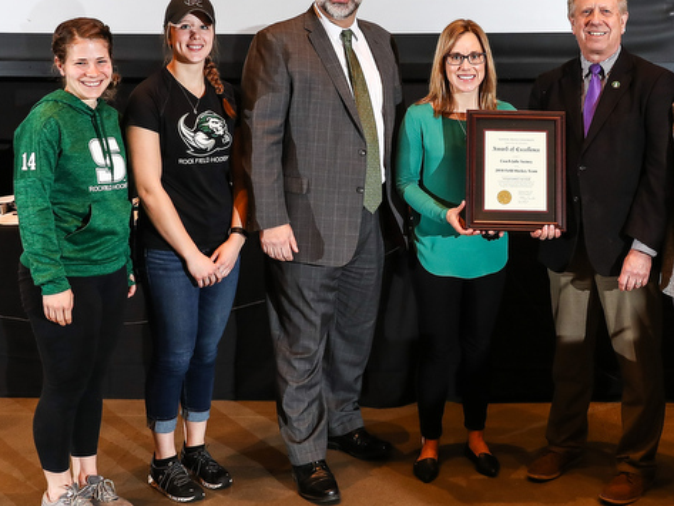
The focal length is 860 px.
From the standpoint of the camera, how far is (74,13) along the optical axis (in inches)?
184

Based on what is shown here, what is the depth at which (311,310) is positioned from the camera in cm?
280

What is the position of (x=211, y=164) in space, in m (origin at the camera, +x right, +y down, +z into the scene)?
(-0.39, -0.27, 2.69)

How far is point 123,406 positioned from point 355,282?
1321mm

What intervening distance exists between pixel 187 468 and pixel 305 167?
113 centimetres

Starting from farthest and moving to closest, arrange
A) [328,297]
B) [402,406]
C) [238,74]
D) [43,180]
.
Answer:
[238,74] > [402,406] > [328,297] > [43,180]

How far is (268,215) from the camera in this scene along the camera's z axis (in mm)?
2671

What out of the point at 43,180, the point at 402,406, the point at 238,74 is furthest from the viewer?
the point at 238,74

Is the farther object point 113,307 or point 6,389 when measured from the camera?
point 6,389

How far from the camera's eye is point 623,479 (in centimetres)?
274

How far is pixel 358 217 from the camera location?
2753 millimetres

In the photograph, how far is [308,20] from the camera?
2715 mm

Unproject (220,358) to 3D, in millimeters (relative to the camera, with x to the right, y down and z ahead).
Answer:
(-490, 445, 3680)

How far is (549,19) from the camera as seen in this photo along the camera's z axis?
4.42 m

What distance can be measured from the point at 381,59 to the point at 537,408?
5.36 ft

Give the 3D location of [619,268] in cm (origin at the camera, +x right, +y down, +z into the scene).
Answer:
(89, 5, 264)

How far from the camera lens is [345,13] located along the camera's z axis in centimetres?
268

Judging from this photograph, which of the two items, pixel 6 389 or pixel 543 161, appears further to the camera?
pixel 6 389

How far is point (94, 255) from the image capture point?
2492 millimetres

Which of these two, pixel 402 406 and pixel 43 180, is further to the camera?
pixel 402 406

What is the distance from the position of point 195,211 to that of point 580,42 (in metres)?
1.31

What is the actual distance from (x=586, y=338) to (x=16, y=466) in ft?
6.70

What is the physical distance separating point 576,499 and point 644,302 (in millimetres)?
677
